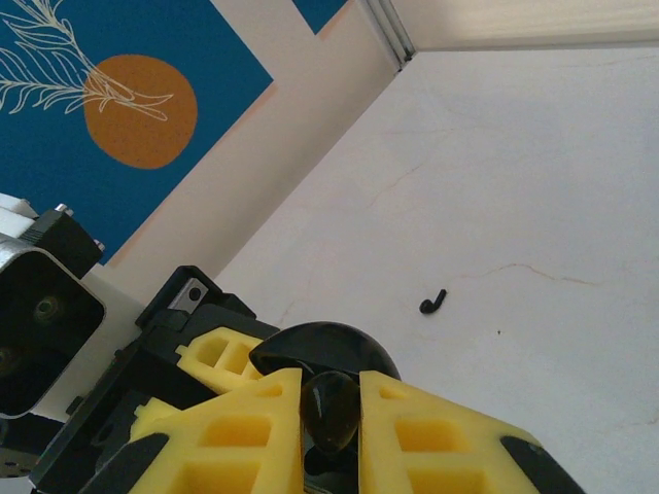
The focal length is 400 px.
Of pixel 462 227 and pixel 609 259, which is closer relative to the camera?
pixel 609 259

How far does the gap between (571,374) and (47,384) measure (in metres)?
0.33

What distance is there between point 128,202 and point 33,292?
0.57 meters

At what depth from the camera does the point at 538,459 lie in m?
0.06

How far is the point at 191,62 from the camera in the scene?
0.61 m

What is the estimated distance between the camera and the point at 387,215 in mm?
522

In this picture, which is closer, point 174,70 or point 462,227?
point 462,227

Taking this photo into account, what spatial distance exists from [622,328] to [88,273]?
1.154 ft

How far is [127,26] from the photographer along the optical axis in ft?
1.81

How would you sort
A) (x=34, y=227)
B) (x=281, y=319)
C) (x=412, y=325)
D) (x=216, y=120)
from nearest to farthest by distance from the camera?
(x=34, y=227), (x=412, y=325), (x=281, y=319), (x=216, y=120)

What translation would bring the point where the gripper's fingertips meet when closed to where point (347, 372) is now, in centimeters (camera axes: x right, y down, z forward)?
(0.3, -0.4, 0.3)

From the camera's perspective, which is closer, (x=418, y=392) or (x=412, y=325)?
(x=418, y=392)

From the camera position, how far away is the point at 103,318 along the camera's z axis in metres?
0.14

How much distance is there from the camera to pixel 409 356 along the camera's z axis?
391 millimetres

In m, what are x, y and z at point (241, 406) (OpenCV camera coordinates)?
(-0.015, 0.029, 0.073)

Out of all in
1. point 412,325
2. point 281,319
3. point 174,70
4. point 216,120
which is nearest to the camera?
point 412,325

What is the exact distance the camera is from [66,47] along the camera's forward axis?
0.52m

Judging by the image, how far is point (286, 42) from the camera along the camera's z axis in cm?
67.3

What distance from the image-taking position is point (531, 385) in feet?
1.03

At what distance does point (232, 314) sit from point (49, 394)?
0.07m

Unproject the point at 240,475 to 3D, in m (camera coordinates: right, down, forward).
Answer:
(-0.012, 0.033, 0.058)

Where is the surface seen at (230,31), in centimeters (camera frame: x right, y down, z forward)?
(-14.9, -33.2, 62.1)

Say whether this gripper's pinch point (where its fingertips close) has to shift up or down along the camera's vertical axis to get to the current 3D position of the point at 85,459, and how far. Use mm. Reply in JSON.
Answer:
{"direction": "down", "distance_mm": 38}

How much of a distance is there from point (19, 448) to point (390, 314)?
32.1 centimetres

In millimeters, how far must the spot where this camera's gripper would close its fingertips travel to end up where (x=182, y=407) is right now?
87

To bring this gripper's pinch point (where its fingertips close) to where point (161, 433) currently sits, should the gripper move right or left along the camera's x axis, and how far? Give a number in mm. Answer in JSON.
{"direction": "left", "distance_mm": 28}

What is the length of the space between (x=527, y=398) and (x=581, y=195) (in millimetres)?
203
